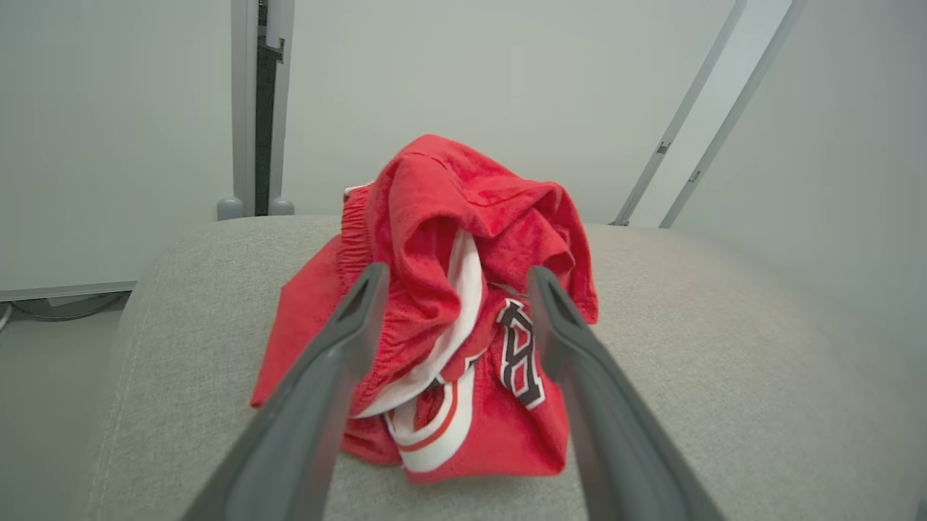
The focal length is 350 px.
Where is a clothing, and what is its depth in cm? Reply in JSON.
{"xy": [458, 413], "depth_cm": 16.8}
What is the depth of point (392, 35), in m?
0.568
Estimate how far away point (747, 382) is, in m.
0.341
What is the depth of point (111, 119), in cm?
45.8
